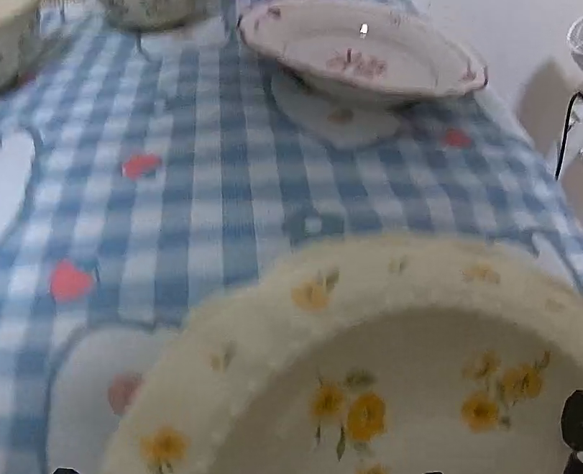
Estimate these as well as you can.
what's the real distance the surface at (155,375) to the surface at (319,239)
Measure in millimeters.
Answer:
107 mm
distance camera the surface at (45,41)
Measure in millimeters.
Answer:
363 mm
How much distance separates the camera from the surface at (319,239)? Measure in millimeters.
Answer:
198 mm
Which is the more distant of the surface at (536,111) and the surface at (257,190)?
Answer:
The surface at (536,111)
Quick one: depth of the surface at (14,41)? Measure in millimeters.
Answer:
259 mm
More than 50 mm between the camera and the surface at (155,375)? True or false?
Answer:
True
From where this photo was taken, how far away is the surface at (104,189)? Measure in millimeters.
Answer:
216 mm
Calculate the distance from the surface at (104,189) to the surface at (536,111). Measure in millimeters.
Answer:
740 mm
